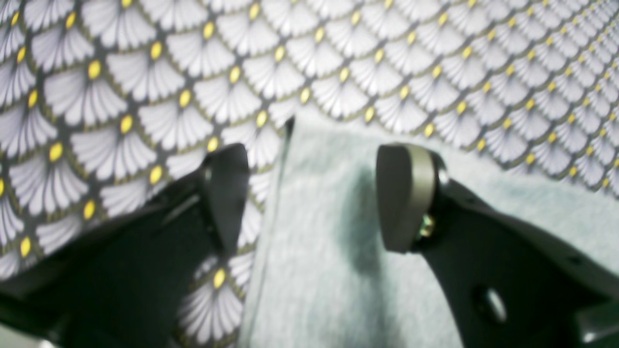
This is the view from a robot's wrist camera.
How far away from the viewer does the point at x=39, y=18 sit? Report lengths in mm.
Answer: 133 millimetres.
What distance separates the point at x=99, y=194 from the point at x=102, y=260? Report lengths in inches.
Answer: 3.7 inches.
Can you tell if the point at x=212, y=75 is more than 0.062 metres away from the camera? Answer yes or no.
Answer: Yes.
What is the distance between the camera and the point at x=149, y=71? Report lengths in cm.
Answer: 14.1 centimetres.
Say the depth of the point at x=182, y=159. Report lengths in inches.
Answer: 5.4 inches.
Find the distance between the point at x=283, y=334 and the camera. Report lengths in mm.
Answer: 129 millimetres.
